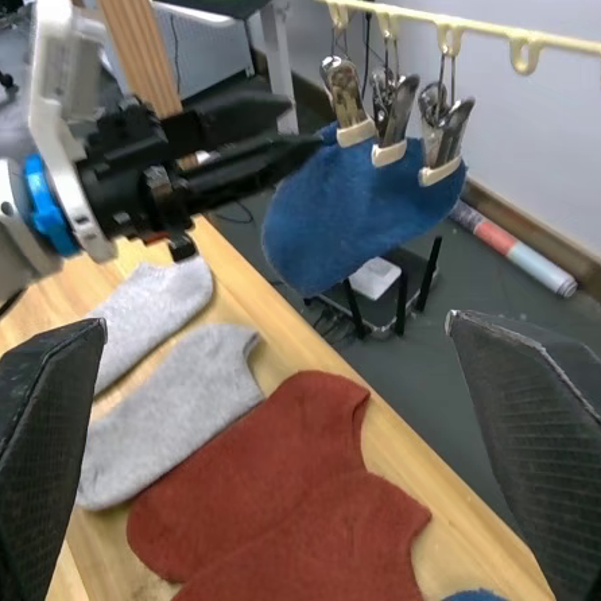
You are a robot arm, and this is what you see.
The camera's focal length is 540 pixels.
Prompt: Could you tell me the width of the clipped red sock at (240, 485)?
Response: approx. 0.070 m

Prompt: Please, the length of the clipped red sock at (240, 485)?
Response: approx. 0.187 m

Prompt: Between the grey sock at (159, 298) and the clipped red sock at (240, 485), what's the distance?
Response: approx. 0.180 m

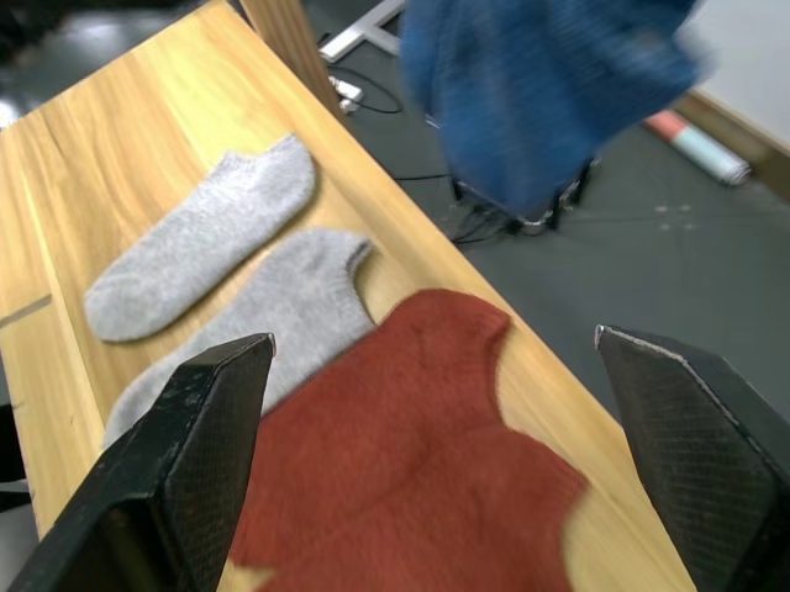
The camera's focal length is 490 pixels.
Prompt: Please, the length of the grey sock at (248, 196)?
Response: approx. 0.183 m

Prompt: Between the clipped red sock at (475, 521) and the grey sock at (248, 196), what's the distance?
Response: approx. 0.247 m

